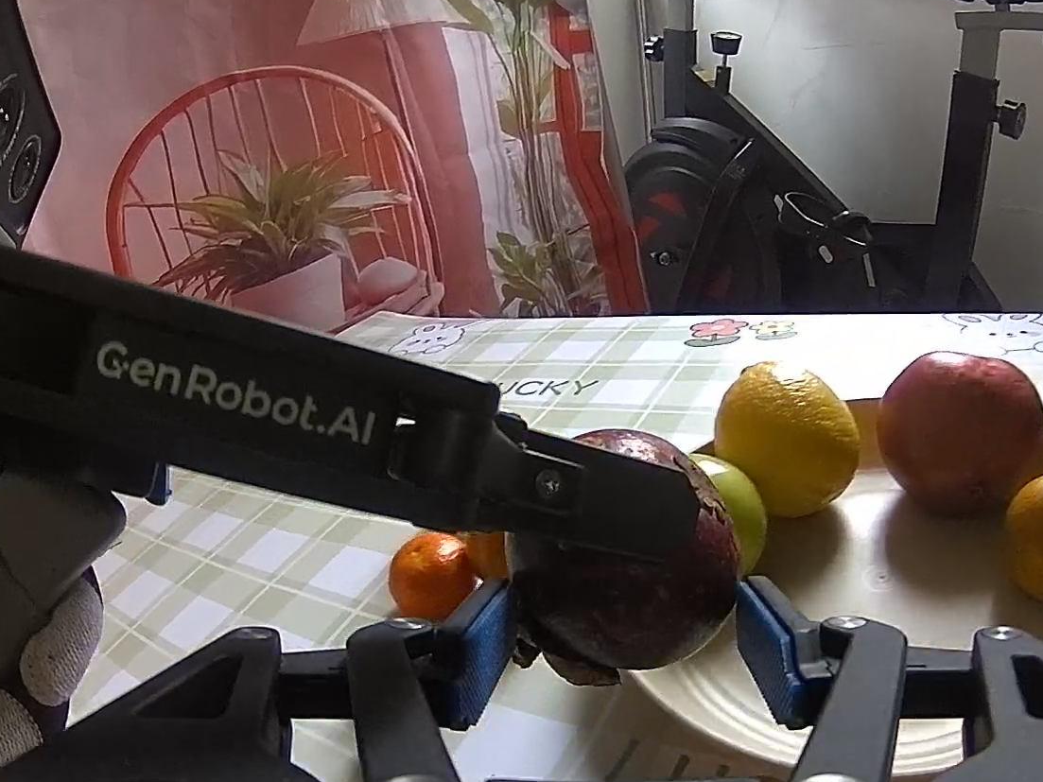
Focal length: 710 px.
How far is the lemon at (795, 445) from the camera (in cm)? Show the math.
True span ≈ 5.9 cm
Endpoints: (736, 379), (839, 494)
Span in the image = √((839 − 736)² + (494 − 379)²) = 154 px
Distance = focal length × true span / span in the image = 710 × 5.9 / 154 = 27.2 cm
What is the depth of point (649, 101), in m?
1.559
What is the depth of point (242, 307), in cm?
70.6
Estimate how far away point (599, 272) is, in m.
1.247
